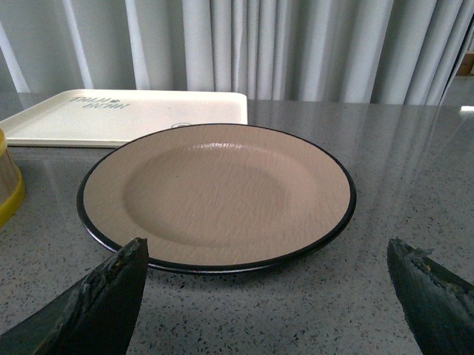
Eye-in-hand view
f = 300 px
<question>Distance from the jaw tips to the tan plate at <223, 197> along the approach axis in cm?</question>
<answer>15.1 cm.</answer>
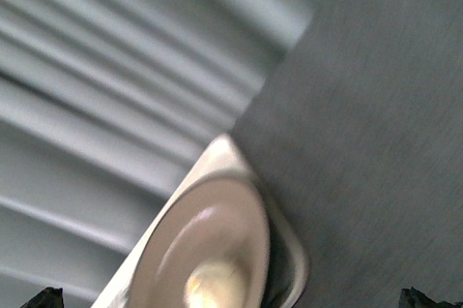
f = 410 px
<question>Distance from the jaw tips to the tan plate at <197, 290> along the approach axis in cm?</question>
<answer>17.9 cm.</answer>
